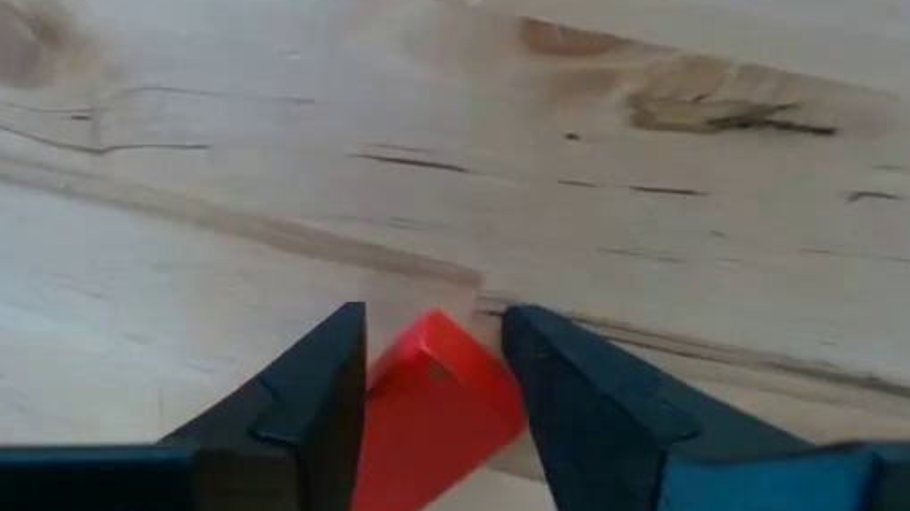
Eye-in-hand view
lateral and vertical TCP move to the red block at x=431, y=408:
left by 0.2 in, down by 0.3 in
